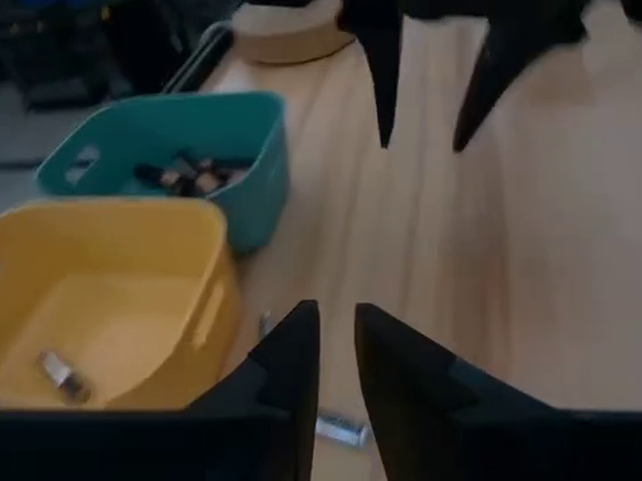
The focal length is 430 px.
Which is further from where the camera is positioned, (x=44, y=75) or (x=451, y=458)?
(x=44, y=75)

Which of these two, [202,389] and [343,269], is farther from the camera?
[343,269]

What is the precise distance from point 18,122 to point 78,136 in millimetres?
2781

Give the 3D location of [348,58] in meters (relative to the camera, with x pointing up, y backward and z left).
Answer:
(0.179, -0.427, -0.026)

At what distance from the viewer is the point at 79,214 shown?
0.243m

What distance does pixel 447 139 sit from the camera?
312mm

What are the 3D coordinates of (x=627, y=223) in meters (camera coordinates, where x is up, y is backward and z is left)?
(0.009, -0.237, -0.162)

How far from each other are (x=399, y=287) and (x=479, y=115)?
9.7 centimetres

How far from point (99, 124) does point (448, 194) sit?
0.812 ft

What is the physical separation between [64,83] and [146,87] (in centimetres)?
51.7

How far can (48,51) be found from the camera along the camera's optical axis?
86.33 inches

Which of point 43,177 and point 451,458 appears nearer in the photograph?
point 451,458

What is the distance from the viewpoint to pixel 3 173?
208.8 cm

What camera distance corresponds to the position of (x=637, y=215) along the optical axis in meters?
0.240

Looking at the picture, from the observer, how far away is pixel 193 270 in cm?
25.2

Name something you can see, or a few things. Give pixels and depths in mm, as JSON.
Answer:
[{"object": "yellow tray", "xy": [66, 314], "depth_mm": 252}]

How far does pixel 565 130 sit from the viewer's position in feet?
0.978

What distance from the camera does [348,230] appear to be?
0.883ft
